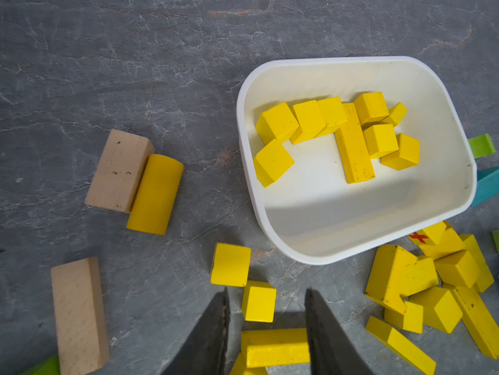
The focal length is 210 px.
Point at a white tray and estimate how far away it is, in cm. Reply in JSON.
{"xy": [349, 59], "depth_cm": 20.4}
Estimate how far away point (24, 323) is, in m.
0.157
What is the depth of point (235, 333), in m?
0.192
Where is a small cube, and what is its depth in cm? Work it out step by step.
Position in the image: (258, 302)
Endpoints: (242, 300), (275, 303)
Apparent span = √((275 - 242)² + (303 - 300)²) = 33 px
Real span ≈ 2.8 cm
Depth = focal length · real span / apparent span = 210 · 2.8 / 33 = 17.8 cm
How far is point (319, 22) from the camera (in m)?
0.296
